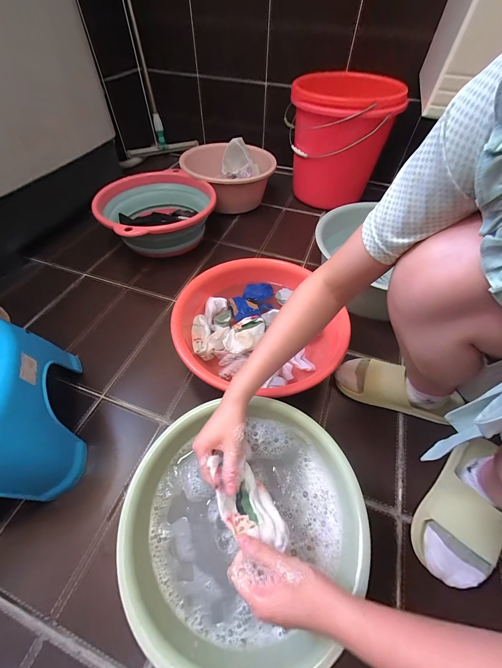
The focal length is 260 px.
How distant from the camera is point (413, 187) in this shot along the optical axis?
237mm

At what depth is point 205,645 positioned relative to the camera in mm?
297

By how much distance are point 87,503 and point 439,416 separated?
2.488 ft

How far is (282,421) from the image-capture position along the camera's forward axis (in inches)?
17.14

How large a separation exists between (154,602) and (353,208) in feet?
2.962

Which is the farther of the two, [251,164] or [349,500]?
[251,164]

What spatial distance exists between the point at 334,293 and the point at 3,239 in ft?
3.146

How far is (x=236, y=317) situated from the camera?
24.51 inches

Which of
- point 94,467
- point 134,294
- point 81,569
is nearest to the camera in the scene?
point 81,569

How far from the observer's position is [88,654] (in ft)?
1.131

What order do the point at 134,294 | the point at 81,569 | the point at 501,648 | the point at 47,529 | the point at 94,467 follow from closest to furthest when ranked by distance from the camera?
the point at 501,648 < the point at 81,569 < the point at 47,529 < the point at 94,467 < the point at 134,294

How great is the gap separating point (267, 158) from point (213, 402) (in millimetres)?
1006

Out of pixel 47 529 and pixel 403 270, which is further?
pixel 47 529

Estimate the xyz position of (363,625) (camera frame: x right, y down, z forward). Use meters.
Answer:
(0.095, 0.247, 0.222)

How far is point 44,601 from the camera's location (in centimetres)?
45.0

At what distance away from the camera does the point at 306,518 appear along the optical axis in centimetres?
38.0

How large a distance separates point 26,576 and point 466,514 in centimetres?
74.6

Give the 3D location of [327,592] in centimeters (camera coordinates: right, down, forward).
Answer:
(7.1, 24.0, 24.3)

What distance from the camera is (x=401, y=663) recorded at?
0.667 ft

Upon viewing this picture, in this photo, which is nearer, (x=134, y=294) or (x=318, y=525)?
(x=318, y=525)

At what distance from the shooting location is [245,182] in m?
0.881

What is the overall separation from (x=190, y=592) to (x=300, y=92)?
1168 mm

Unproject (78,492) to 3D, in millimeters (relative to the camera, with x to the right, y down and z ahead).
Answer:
(-379, 347, 575)
